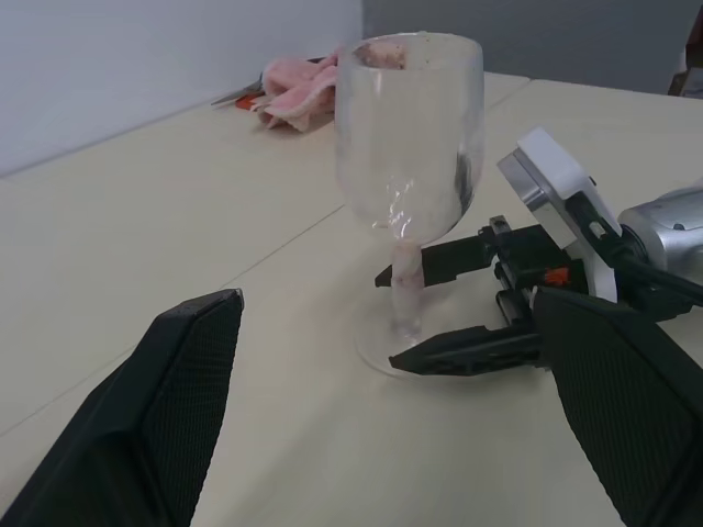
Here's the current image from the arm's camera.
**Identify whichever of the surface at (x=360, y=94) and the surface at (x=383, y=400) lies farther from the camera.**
The surface at (x=383, y=400).

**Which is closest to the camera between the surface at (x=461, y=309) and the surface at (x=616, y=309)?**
The surface at (x=616, y=309).

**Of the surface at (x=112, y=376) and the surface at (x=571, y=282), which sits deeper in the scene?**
The surface at (x=571, y=282).

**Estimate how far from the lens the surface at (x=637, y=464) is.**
About 6.7 cm.

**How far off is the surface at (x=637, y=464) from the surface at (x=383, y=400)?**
About 19.4 cm.

